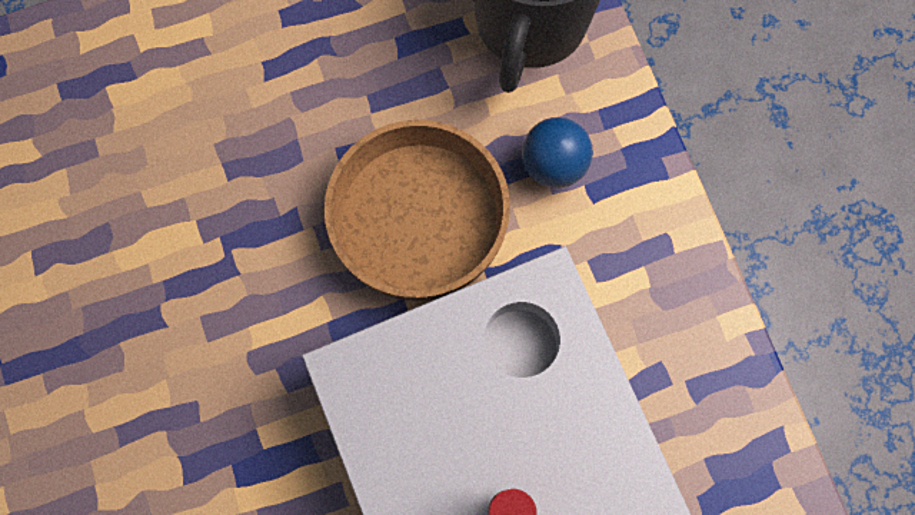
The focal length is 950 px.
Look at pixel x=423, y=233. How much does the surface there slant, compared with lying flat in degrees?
0 degrees
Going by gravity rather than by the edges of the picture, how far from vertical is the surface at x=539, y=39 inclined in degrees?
4 degrees
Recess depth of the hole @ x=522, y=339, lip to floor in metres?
0.022 meters
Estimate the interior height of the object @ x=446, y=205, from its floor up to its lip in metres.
0.023 meters
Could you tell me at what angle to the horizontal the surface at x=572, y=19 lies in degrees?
86 degrees
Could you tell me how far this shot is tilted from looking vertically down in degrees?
14 degrees
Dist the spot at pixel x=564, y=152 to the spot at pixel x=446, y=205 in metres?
0.075 meters
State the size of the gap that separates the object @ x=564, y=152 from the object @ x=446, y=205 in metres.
0.014 meters
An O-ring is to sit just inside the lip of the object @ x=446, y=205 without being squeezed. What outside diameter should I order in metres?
0.094 meters
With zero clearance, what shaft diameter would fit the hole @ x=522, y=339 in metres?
0.039 meters
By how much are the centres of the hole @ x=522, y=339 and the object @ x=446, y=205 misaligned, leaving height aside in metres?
0.095 meters
